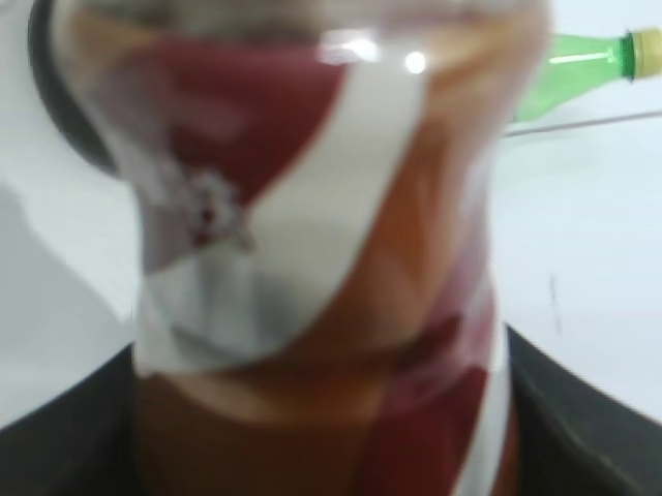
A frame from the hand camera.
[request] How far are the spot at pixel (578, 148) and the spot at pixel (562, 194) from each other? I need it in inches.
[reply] 0.9 inches.
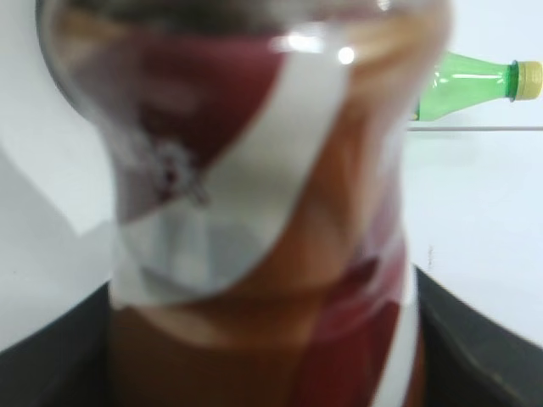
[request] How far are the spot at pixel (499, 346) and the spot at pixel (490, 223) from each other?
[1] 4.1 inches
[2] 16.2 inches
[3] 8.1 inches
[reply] [3]
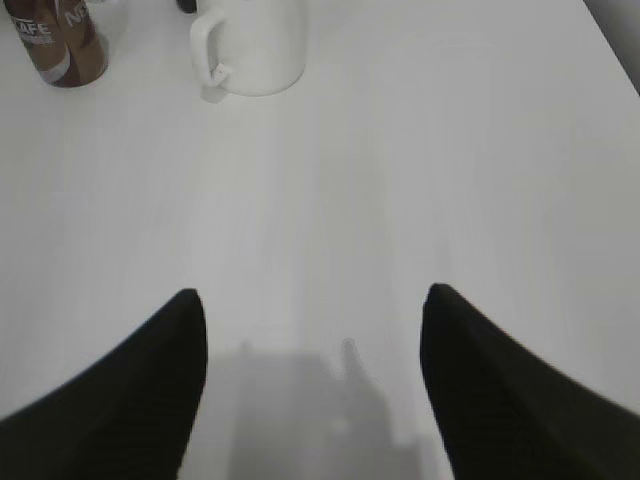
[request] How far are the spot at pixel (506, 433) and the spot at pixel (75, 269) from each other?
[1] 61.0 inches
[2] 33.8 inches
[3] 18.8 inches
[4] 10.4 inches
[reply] [4]
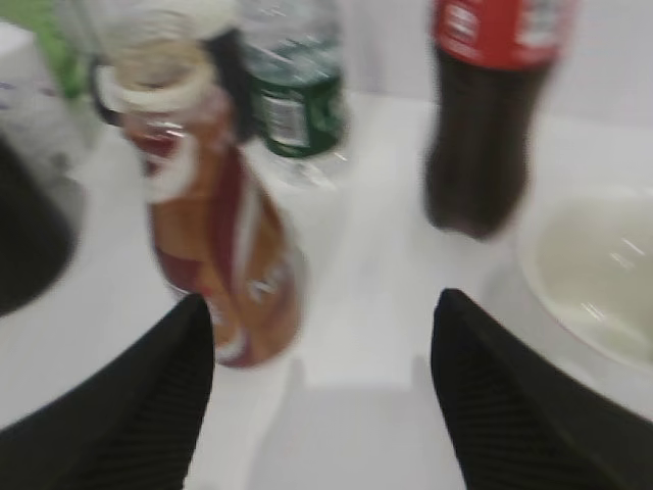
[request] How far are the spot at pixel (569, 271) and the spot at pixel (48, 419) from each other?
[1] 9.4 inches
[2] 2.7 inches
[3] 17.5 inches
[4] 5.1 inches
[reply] [1]
